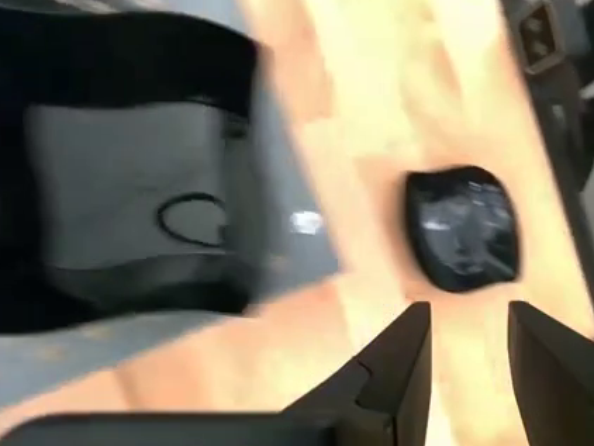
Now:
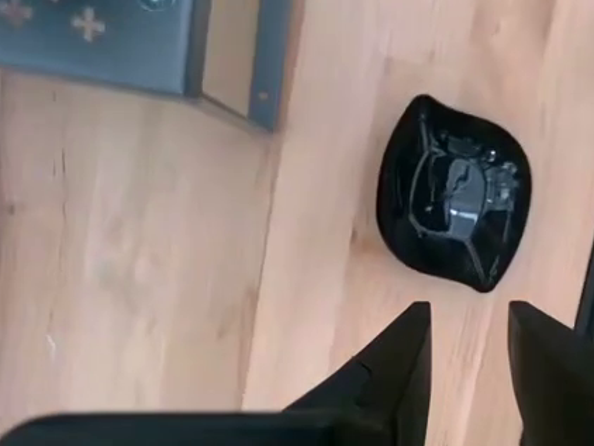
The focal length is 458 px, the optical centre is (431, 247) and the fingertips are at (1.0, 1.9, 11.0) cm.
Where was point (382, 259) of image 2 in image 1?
[435, 299]
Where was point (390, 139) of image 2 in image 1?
[405, 216]
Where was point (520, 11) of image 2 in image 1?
[430, 78]
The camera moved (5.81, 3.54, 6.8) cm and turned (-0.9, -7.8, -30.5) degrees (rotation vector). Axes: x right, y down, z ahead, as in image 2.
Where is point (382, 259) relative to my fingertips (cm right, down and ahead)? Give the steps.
Same point in image 1: (435, 299)
Lens distortion: small
With the camera's turn undone = (435, 299) rotated by (0.9, 7.8, 30.5) degrees = (469, 303)
Shift in x = 469 - 382 = 87 px
Pixels from centre = 469 - 431 = 38 px
Depth = (focal length * move right - pixels from centre * move ahead) / shift = (458 * 5.81 - 38 * 6.8) / 87 = (2660.98 - 258.4) / 87 = 2402.58 / 87 = 27.6 cm
Right of the camera = (x - centre x) * depth / focal length = (382 - 431) * 27.6 / 458 = -3.0 cm
Down from the camera = (y - centre y) * depth / focal length = (259 - 247) * 27.6 / 458 = 0.7 cm
Offset = (right, down, depth) - fingertips = (-3.0, 0.7, 27.6) - (1.0, 1.9, 11.0) = (-4.0, -1.2, 16.6) cm
Would closing now pinch that exact spot? no
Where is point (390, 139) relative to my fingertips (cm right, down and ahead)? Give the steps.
Same point in image 1: (405, 216)
Lens distortion: small
With the camera's turn undone = (405, 216) rotated by (0.9, 7.8, 30.5) degrees = (486, 216)
Shift in x = 486 - 390 = 96 px
Pixels from centre = 486 - 431 = 55 px
Depth = (focal length * move right - pixels from centre * move ahead) / shift = (458 * 5.81 - 55 * 6.8) / 96 = (2660.98 - 374) / 96 = 2286.98 / 96 = 23.8 cm
Right of the camera = (x - centre x) * depth / focal length = (390 - 431) * 23.8 / 458 = -2.1 cm
Down from the camera = (y - centre y) * depth / focal length = (139 - 247) * 23.8 / 458 = -5.6 cm
Offset = (right, down, depth) - fingertips = (-2.1, -5.6, 23.8) - (1.0, 1.9, 11.0) = (-3.1, -7.5, 12.8) cm
Would closing now pinch that exact spot? no
